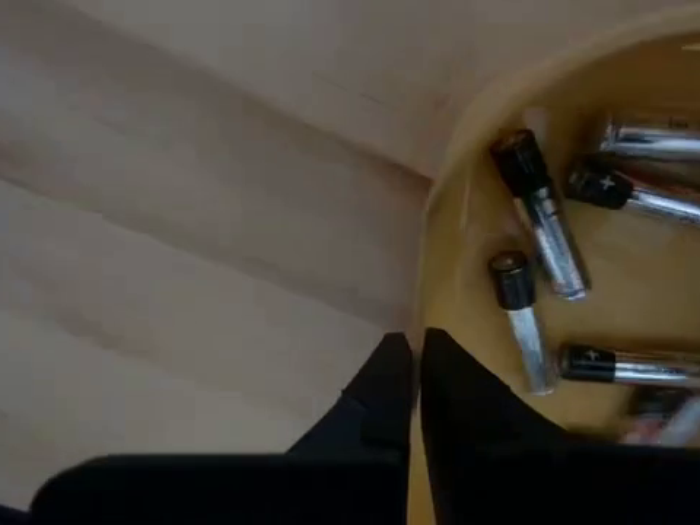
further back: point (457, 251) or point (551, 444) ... point (457, 251)
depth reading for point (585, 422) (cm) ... 14.8
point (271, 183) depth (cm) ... 12.3
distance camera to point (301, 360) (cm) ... 14.9
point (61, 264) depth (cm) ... 14.1
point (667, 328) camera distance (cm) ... 13.2
